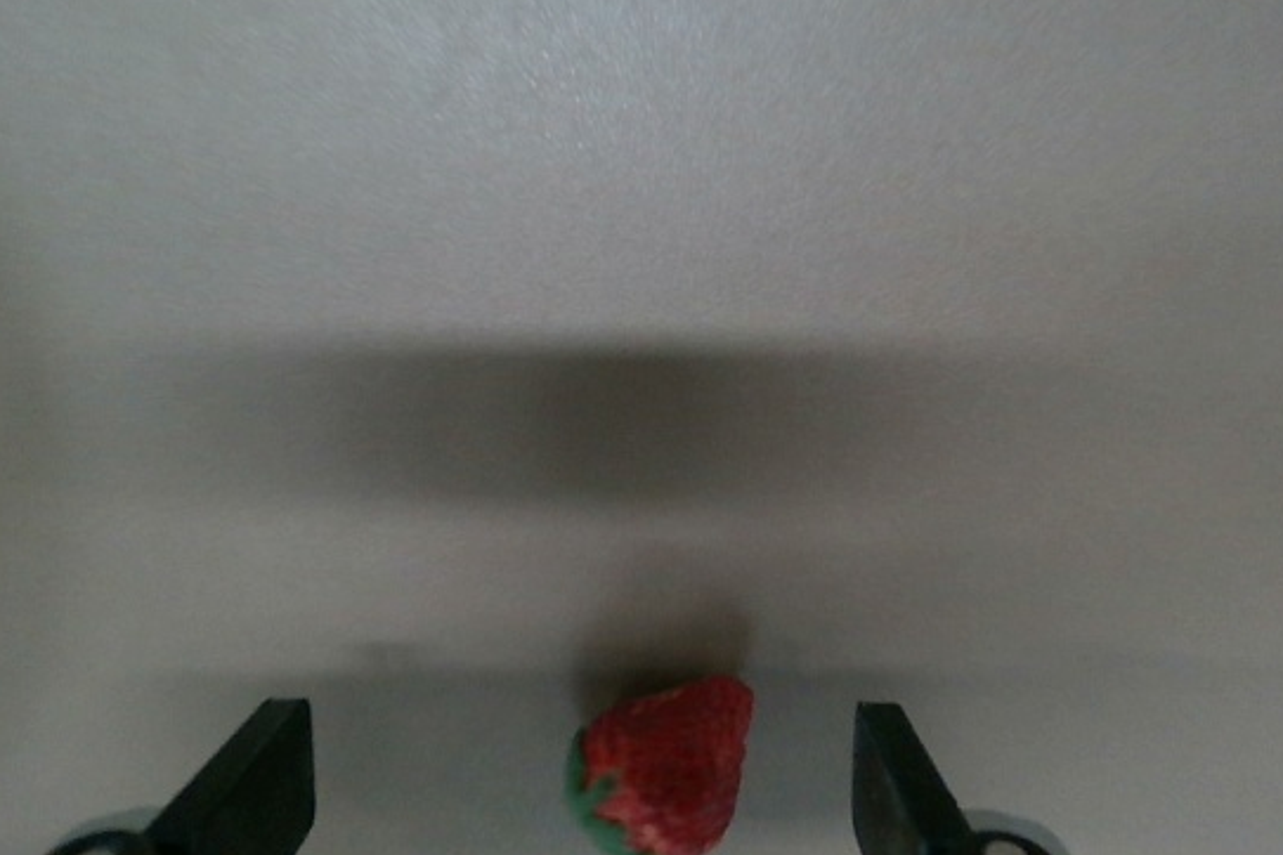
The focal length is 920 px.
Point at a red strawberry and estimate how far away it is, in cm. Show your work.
Location: (653, 768)
Edge pixels: (572, 807), (742, 756)
Apparent size = √((742 - 572)² + (807 - 756)²) = 177 px
Physical size ≈ 3.0 cm
Distance from the camera = focal length × physical size / apparent size = 920 × 3.0 / 177 = 15.6 cm
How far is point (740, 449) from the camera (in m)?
0.171
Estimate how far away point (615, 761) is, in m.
0.153
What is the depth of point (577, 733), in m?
0.162
